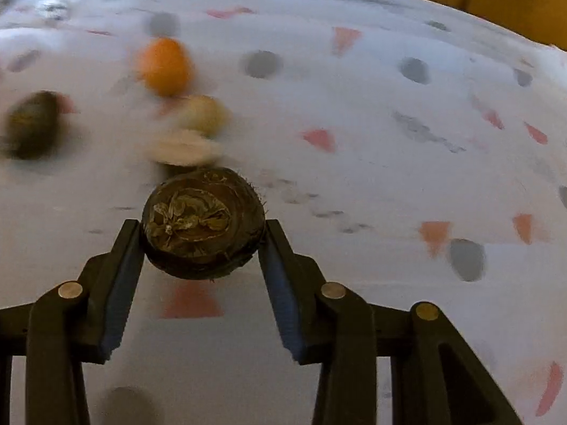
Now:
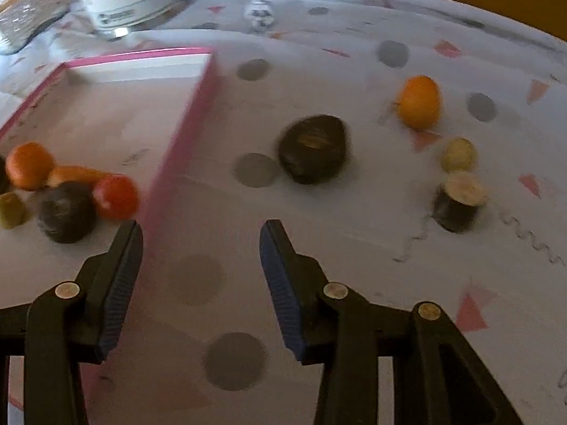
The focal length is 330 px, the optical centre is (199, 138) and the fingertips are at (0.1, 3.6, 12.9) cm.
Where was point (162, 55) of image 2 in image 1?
out of view
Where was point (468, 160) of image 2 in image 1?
[208, 118]
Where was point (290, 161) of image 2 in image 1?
[8, 139]
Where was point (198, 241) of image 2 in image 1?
out of view
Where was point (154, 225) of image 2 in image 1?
out of view
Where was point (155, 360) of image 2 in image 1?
out of view
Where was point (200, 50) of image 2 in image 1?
out of view
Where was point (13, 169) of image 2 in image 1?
out of view
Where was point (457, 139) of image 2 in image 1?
[195, 98]
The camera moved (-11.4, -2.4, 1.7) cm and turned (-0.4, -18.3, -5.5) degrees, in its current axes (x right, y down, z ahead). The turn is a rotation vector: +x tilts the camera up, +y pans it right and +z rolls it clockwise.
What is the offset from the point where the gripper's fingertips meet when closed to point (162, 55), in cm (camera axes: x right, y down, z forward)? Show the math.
Same point in image 1: out of view, so can't triangulate
Depth ≈ 30.9 cm
Right of the camera ≈ -3.6 cm
Down from the camera ≈ -8.0 cm
From the fingertips = (right, down, depth) − fingertips = (-3.6, -8.0, 30.9) − (0.1, 3.6, 12.9) = (-3.7, -11.6, 18.0) cm
Would the fingertips close on that exact spot? no
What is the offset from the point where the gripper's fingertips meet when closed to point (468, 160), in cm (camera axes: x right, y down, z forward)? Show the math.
Same point in image 1: (208, 118)
Lens distortion: too large to triangulate
Depth ≈ 16.7 cm
Right of the camera ≈ 18.2 cm
Down from the camera ≈ 1.4 cm
From the fingertips = (right, down, depth) − fingertips = (18.2, 1.4, 16.7) − (0.1, 3.6, 12.9) = (18.1, -2.2, 3.8) cm
Would the fingertips close on that exact spot? no
